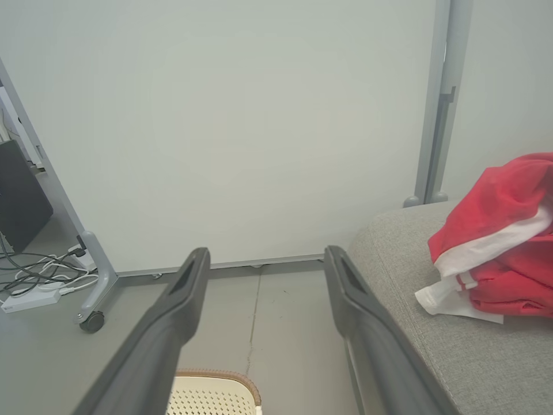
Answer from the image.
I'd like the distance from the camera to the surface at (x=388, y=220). 48.8 cm.
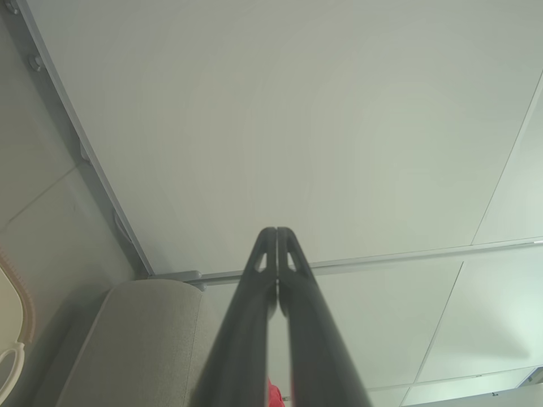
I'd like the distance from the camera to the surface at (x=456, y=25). 56.5 cm.
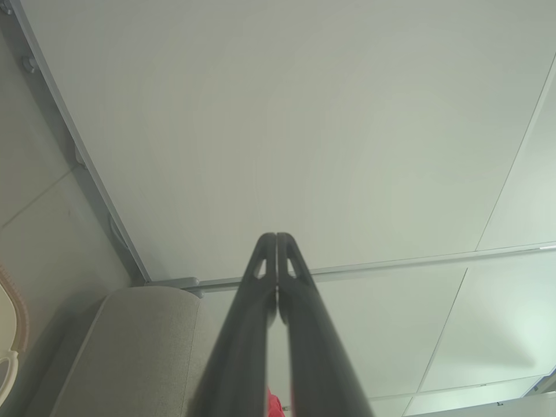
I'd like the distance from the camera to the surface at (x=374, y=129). 70.4 cm.
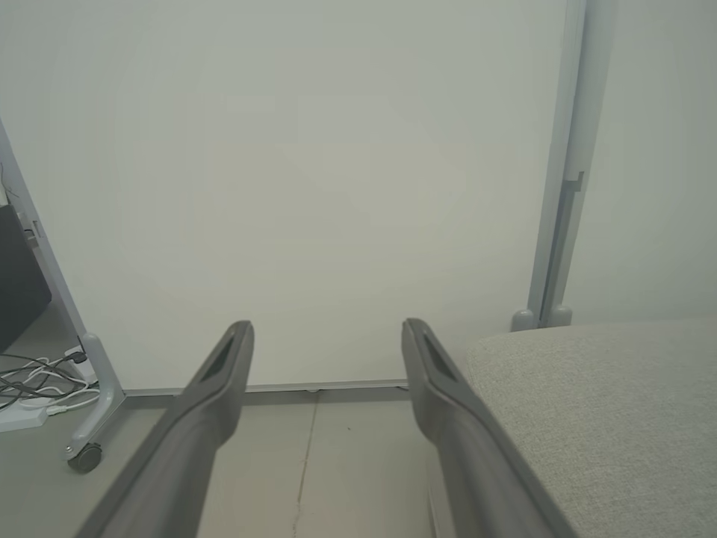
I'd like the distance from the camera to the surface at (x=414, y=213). 68.8 cm.
